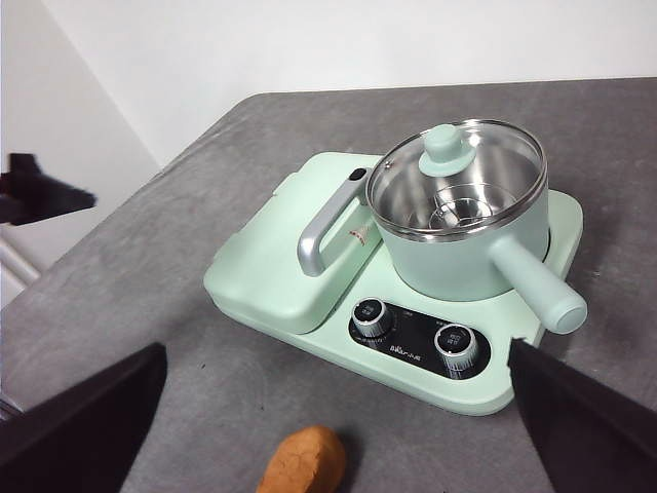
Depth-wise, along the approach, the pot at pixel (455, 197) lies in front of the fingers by 31.3 cm.
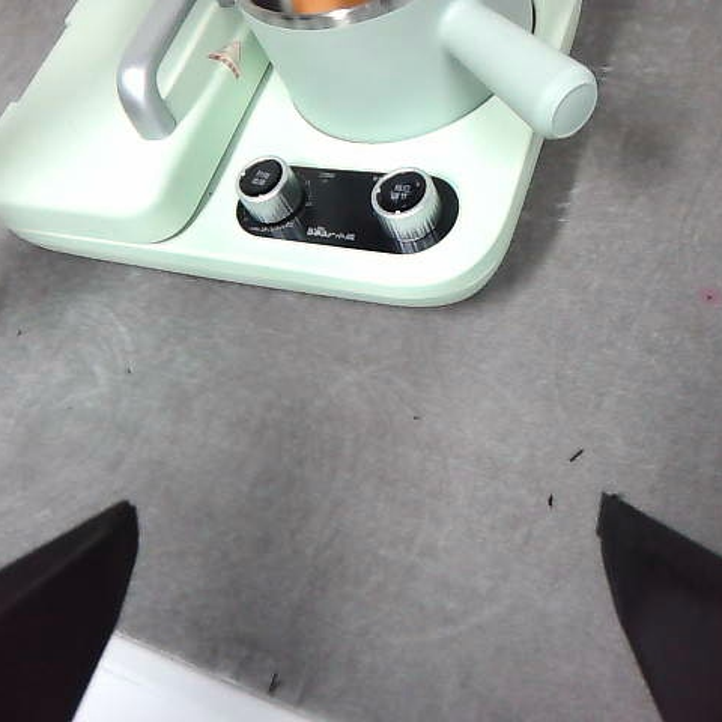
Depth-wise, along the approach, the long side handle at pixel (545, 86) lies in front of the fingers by 20.0 cm.
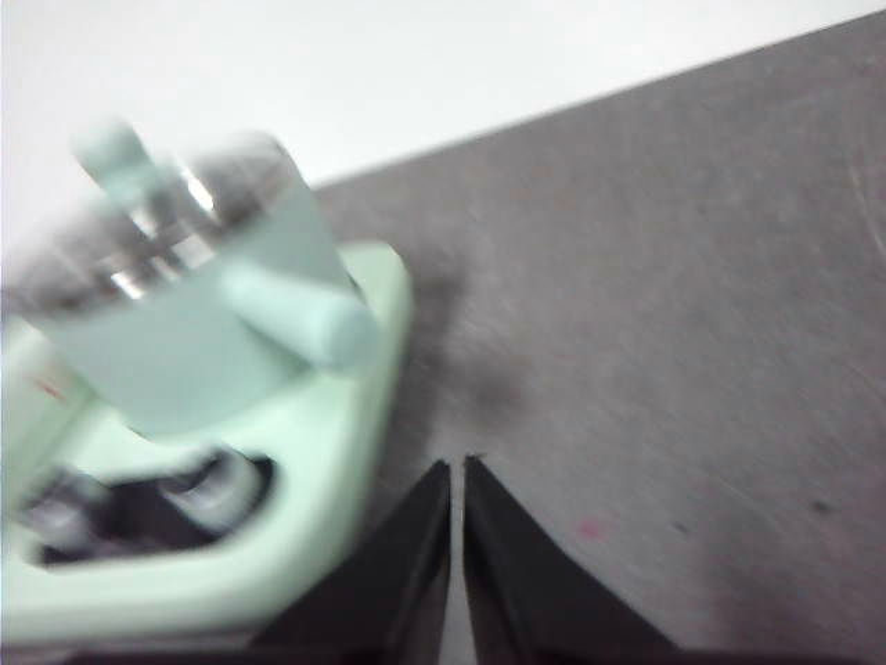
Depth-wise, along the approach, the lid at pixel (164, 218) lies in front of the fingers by 21.6 cm.
